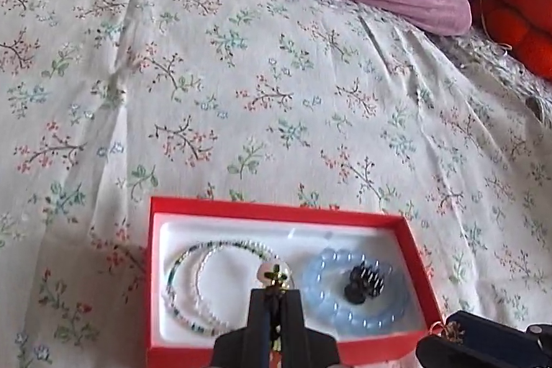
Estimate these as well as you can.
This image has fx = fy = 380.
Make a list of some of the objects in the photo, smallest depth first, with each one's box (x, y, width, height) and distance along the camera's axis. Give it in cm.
beaded bracelet: [163, 240, 113, 96], 19.8 cm
beaded bracelet: [301, 248, 109, 88], 23.6 cm

